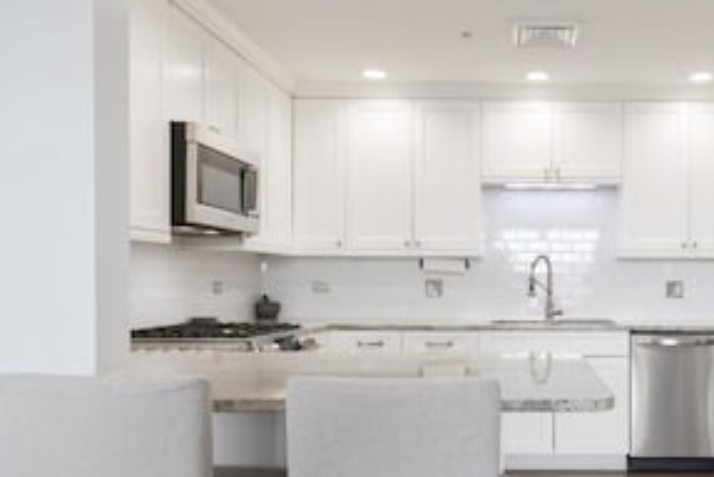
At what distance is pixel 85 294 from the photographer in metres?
2.36

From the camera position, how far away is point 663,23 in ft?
12.4

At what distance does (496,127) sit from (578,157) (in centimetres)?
56

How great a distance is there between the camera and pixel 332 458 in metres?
1.61

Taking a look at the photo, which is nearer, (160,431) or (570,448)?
(160,431)

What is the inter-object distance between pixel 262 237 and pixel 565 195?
81.0 inches

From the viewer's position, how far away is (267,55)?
4779mm

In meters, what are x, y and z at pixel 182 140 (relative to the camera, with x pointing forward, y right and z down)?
(3.55, -0.68, -0.39)

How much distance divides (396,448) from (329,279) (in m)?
4.08

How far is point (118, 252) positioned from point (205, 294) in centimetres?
224

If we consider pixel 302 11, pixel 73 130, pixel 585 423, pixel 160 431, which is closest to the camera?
pixel 160 431

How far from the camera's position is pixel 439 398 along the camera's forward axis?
1550mm

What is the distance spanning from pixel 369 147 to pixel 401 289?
3.22 ft

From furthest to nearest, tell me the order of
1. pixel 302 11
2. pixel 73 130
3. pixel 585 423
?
pixel 585 423 > pixel 302 11 > pixel 73 130

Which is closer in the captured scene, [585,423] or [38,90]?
[38,90]

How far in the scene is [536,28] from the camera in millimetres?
3860

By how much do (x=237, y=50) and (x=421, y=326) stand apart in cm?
187

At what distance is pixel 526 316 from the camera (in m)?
5.40

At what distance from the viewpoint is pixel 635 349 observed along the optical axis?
4.64 m

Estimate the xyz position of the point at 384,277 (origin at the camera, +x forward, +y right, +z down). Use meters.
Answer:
(5.60, 0.21, 0.27)

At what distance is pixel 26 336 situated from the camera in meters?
2.38

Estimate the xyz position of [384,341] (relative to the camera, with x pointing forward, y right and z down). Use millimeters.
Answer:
(5001, 185, 637)
